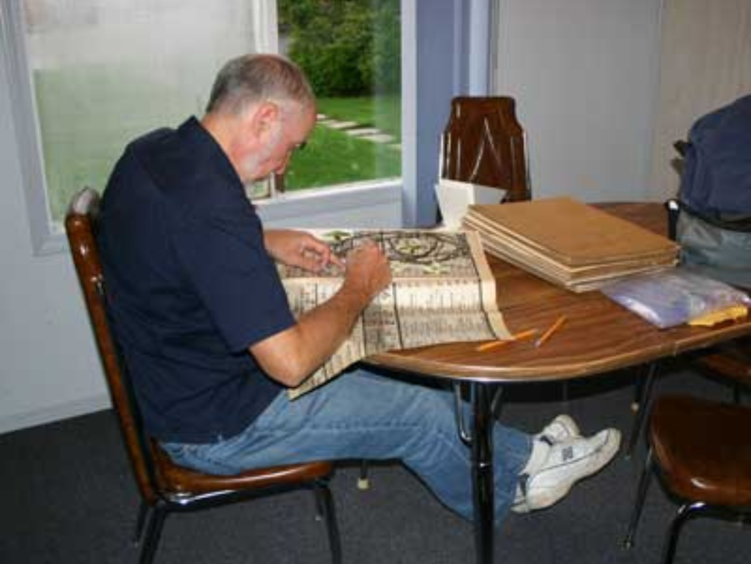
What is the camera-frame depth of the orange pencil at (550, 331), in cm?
140.7
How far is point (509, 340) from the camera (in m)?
1.38
